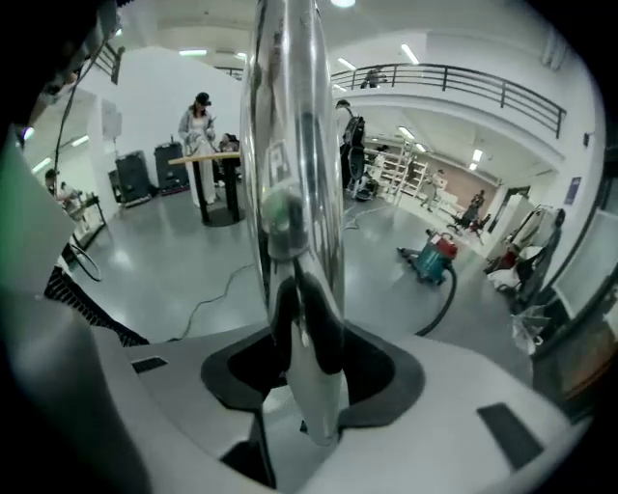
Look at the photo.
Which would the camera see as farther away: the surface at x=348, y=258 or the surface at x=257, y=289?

the surface at x=348, y=258

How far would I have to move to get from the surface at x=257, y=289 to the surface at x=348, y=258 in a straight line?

~88cm

